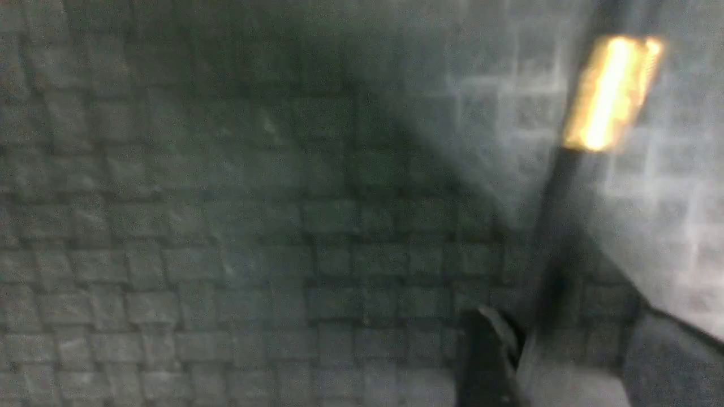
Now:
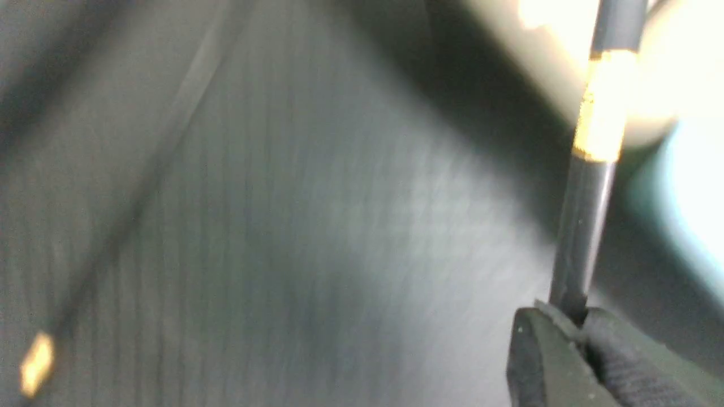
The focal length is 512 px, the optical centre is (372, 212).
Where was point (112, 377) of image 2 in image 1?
out of view
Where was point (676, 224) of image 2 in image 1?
out of view
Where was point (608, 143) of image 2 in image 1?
moved
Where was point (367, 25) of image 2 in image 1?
out of view
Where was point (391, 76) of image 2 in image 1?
out of view
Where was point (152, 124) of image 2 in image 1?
out of view
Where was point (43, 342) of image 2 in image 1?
out of view
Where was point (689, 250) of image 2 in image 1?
out of view
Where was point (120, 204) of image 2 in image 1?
out of view
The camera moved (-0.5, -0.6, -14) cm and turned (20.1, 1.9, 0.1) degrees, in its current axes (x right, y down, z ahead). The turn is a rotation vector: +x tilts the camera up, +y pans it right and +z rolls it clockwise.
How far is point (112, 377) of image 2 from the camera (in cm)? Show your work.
Match in image 1: out of view, so can't triangulate
Estimated depth ≈ 24.5 cm
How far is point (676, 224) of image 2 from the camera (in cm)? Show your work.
Match in image 1: out of view, so can't triangulate
Estimated depth ≈ 24.2 cm
